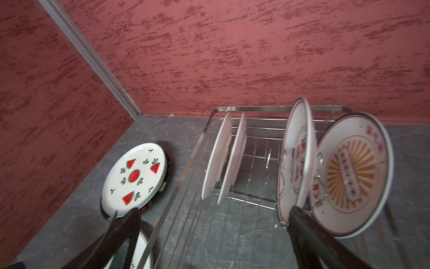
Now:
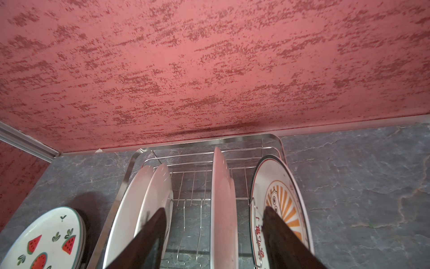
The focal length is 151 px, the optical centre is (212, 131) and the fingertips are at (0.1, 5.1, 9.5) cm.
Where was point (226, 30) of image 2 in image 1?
[319, 10]
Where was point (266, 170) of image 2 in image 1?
[342, 128]
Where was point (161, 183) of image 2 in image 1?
[243, 129]
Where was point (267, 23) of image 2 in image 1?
[362, 5]
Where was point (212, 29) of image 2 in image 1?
[307, 10]
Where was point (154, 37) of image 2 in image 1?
[255, 15]
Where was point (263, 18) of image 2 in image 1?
[359, 0]
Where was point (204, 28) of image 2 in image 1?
[300, 9]
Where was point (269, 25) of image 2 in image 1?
[363, 6]
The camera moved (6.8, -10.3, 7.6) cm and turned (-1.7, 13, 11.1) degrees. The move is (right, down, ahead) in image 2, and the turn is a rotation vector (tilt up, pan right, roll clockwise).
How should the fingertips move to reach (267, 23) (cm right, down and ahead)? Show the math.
In image 1: (362, 5)
Lens distortion: small, but non-square pixels can throw off triangulation
Depth ≈ 22.8 cm
Right of the camera ≈ 8.4 cm
Down from the camera ≈ -15.2 cm
Offset = (right, down, depth) − fingertips = (8.4, -15.2, 22.8) − (0.1, 5.1, 9.5) = (8.3, -20.3, 13.3) cm
Between the fingers? no
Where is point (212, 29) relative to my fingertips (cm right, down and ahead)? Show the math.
In image 1: (307, 10)
Lens distortion: small
Corrected for the turn = (307, 10) rotated by (1.7, -13, -11.1) degrees = (244, 2)
Disparity in x = 244 − 212 = 32 px
Pixels from centre = 244 − 212 = 32 px
Depth = (focal length × move right − pixels from centre × move ahead) ÷ disparity = (151 × 6.8 − 32 × 7.6) ÷ 32 = (1026.8 − 243.2) ÷ 32 = 783.6 ÷ 32 = 24.5 cm
Right of the camera ≈ 0.1 cm
Down from the camera ≈ -15.4 cm
Offset = (right, down, depth) − fingertips = (0.1, -15.4, 24.5) − (0.1, 5.1, 9.5) = (0.0, -20.5, 15.0) cm
Between the fingers? no
